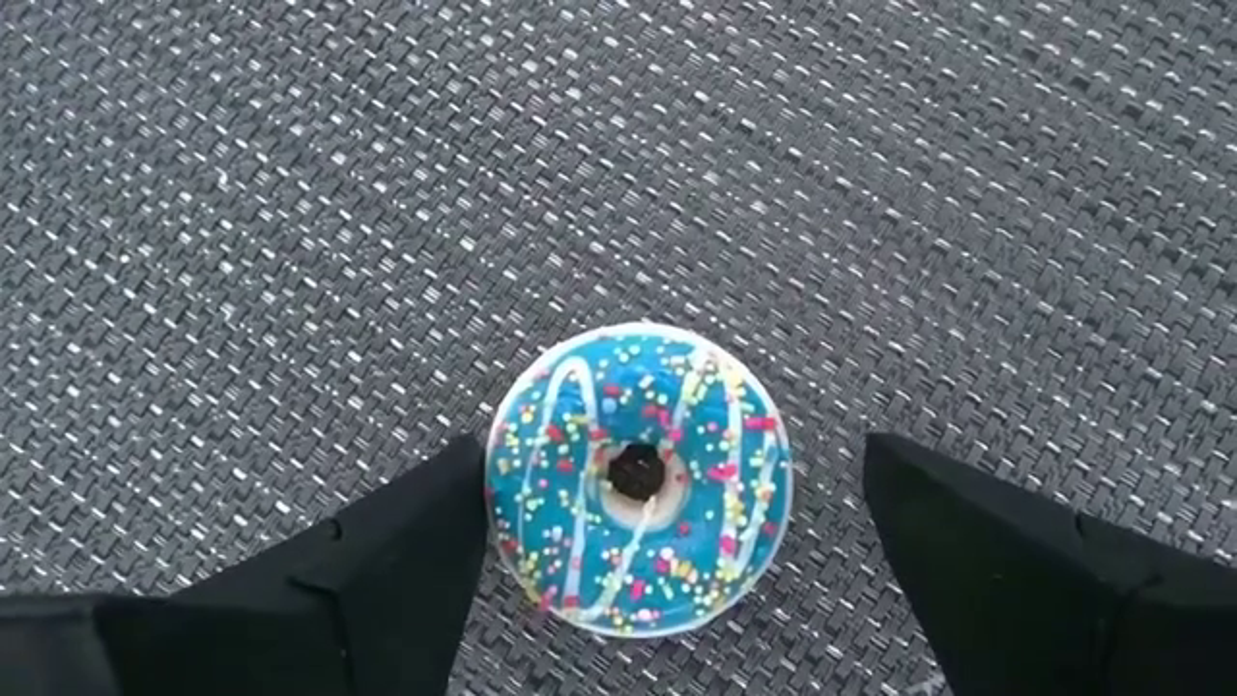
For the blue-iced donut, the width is 2 inches.
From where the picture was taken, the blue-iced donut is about 4 inches away.
